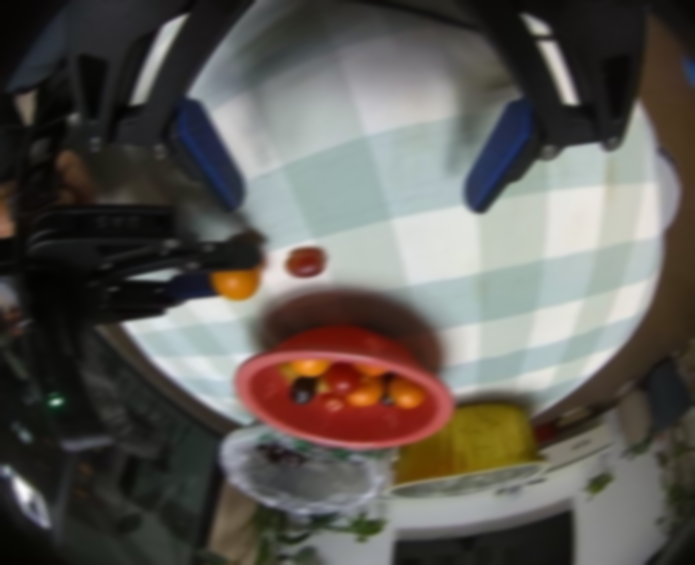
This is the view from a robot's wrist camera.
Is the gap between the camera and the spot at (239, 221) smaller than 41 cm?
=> yes
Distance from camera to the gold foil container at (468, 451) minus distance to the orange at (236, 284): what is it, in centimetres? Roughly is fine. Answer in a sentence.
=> The distance from the camera to the gold foil container at (468, 451) exceeds that to the orange at (236, 284) by 8 cm.
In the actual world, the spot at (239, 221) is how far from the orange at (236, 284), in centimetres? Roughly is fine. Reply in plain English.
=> Straight-line distance, the spot at (239, 221) to the orange at (236, 284): 4 cm.
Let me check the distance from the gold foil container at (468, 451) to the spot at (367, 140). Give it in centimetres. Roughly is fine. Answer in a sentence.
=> In the real scene, the gold foil container at (468, 451) and the spot at (367, 140) are separated by 32 cm, point to point.
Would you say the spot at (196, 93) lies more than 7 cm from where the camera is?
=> yes
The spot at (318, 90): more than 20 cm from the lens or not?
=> no
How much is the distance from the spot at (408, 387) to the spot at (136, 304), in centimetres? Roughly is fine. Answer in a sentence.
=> Between the spot at (408, 387) and the spot at (136, 304), the distance is 23 cm.
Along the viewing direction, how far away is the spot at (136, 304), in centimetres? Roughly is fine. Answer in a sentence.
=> The spot at (136, 304) is at a depth of 14 cm.
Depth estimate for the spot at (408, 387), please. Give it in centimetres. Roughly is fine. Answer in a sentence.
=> In this image, the depth of the spot at (408, 387) is roughly 22 cm.
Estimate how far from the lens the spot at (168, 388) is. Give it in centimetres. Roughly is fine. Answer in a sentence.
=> The depth at the spot at (168, 388) is 166 cm.
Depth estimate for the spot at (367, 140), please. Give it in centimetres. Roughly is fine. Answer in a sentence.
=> The spot at (367, 140) sits 13 cm from the camera.
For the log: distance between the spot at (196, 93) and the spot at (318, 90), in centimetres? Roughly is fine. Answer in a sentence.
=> Between the spot at (196, 93) and the spot at (318, 90), the distance is 8 cm.
